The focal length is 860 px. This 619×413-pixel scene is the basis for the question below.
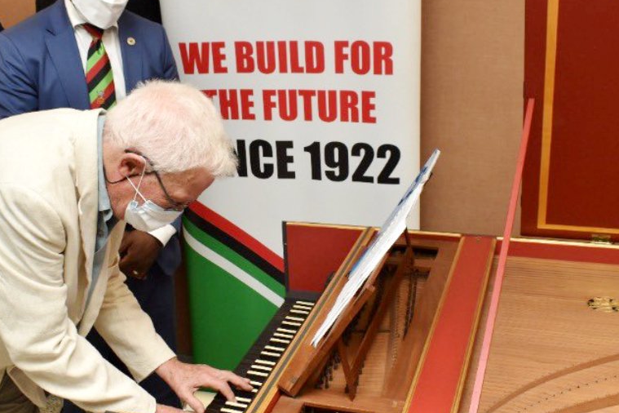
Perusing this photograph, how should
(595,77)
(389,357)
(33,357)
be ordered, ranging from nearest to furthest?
(33,357) < (389,357) < (595,77)

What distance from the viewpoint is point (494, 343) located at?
1.82m

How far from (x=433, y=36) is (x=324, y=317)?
131 centimetres

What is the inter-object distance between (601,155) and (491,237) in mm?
331

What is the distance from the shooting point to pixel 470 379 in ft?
5.35

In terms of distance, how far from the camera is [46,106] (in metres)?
2.33

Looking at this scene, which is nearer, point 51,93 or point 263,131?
point 51,93

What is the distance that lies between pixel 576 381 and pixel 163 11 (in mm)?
1834

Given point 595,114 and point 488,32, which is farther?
point 488,32

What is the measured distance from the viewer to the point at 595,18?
79.2 inches

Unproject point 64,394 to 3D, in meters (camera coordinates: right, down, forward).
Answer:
(-0.42, 0.33, 1.47)

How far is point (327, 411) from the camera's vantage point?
1544 millimetres

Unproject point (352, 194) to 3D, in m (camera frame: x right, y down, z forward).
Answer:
(0.14, -0.04, 2.81)

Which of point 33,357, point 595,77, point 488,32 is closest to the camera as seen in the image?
point 33,357

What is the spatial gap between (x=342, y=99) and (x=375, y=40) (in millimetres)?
211

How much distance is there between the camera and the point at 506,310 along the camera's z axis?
6.38ft

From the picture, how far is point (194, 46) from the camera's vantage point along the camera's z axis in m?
2.85

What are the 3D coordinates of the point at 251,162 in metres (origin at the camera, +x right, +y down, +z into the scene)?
(-0.20, -0.15, 2.89)

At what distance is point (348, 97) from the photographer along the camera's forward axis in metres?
2.73

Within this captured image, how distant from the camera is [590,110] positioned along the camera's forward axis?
6.90ft

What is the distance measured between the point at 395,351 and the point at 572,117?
78cm

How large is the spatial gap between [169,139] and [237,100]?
142 centimetres

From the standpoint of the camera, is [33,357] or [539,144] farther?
[539,144]
